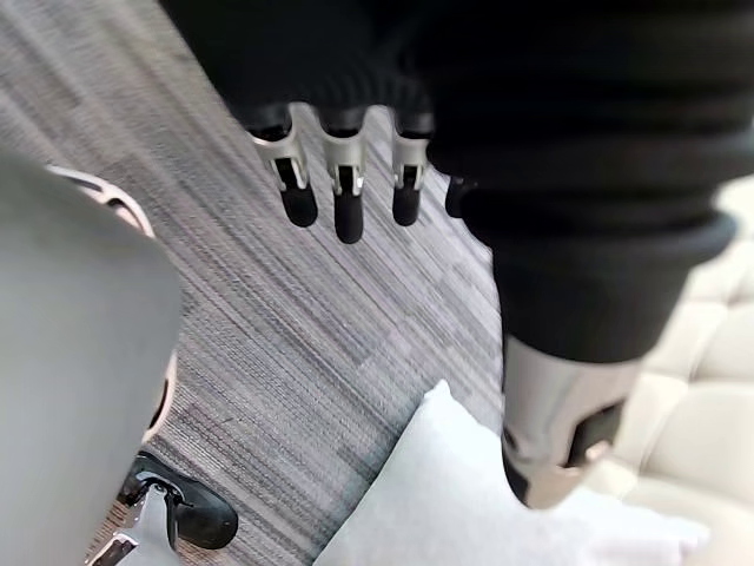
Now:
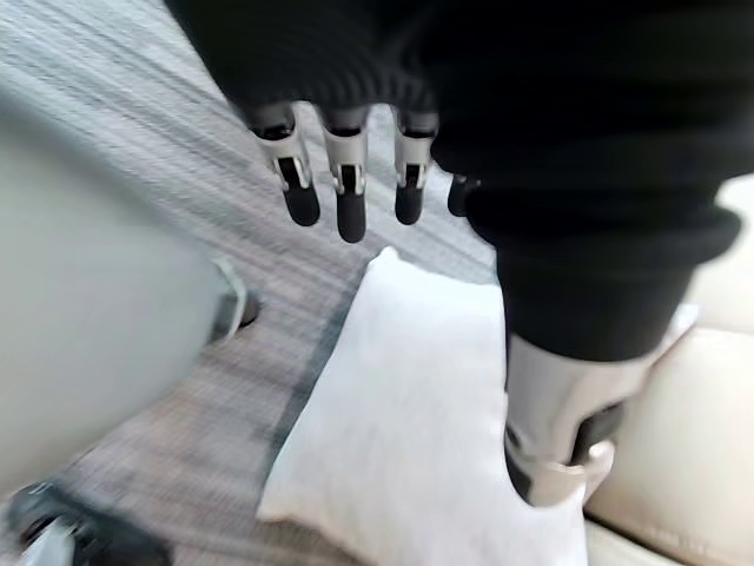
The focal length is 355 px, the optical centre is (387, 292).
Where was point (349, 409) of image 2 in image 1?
[449, 486]
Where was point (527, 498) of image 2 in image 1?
on the gripper
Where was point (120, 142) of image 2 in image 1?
hidden
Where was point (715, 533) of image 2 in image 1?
out of view
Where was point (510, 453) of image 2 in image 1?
on the gripper
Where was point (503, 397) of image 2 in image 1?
[588, 532]
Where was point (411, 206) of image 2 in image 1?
on the gripper
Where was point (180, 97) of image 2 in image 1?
hidden
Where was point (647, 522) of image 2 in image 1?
out of view
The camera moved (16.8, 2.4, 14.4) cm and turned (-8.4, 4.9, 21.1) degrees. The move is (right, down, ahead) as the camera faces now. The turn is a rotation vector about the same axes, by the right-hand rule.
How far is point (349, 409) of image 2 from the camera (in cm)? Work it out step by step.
Same point in image 1: (449, 486)
Lens distortion: small
Without the rotation = (449, 486) rotated by (8.4, -4.9, -21.1) degrees = (467, 395)
Parallax in x = 467 - 349 = 118 px
Pixels from centre = 467 - 387 = 80 px
Depth = (focal length × move right - pixels from centre × move ahead) / parallax = (355 × 16.8 - 80 × 14.4) / 118 = (5964 - 1152) / 118 = 4812 / 118 = 40.8 cm
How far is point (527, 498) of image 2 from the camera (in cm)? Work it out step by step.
Same point in image 1: it moves with the camera, so can't triangulate
Depth ≈ 8.6 cm
